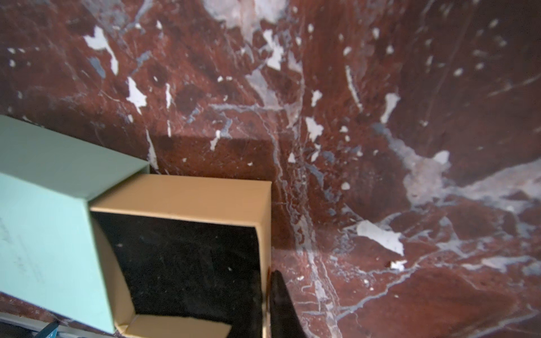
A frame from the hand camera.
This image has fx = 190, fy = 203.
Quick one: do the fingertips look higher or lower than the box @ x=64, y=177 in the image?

lower

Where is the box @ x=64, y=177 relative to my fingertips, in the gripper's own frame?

8.6 cm to the left, 4.9 cm up and 0.8 cm forward

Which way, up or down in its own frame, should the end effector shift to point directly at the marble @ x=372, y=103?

up

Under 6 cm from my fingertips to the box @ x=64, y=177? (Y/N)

N

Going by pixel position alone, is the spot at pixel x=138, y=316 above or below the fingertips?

below

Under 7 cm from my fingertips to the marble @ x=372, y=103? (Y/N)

N

